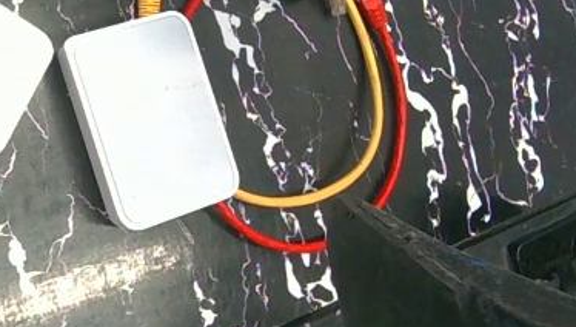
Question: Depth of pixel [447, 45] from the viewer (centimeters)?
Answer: Pixel [447, 45] sits about 53.0 cm away.

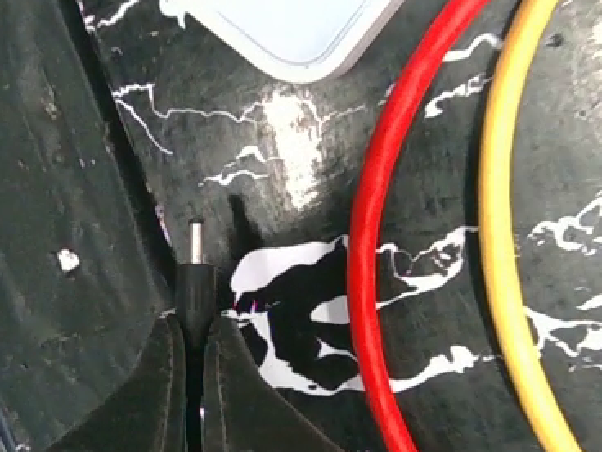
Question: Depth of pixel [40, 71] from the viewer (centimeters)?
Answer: Pixel [40, 71] sits about 16.9 cm away.

